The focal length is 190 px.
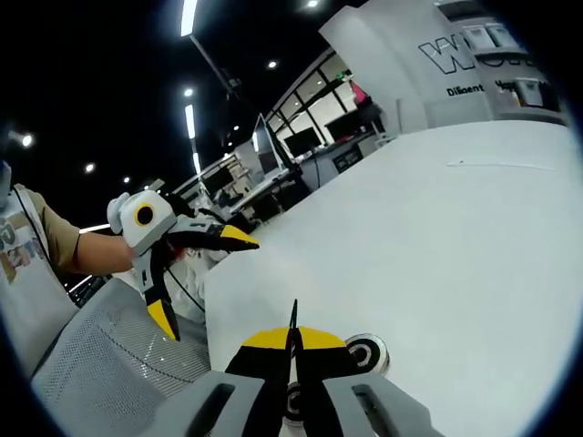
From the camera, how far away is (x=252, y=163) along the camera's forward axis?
165.42 inches

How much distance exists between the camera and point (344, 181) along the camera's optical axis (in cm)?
57.7

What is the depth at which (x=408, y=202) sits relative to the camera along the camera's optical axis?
286 mm

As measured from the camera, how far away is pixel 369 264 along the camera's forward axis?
22.2cm

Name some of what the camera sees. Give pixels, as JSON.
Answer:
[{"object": "ring", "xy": [293, 314]}]

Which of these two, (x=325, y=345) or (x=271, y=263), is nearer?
(x=325, y=345)

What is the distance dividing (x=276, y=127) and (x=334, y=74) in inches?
79.62

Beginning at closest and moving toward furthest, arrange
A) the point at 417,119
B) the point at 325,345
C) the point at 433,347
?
the point at 325,345 < the point at 433,347 < the point at 417,119

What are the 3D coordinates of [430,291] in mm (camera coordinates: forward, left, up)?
(141, -128, -57)

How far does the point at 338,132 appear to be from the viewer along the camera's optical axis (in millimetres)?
2519

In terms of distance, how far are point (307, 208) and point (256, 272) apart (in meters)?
0.25

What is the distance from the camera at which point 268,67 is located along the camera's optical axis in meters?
2.27

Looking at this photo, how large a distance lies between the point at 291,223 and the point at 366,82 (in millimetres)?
2159

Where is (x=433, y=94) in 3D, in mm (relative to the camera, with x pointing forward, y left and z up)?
(1106, -1318, 1297)

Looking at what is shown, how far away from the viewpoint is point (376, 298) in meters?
0.17

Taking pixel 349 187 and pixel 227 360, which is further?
pixel 349 187

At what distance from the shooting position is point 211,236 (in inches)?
8.15

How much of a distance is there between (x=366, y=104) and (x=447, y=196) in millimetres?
2189
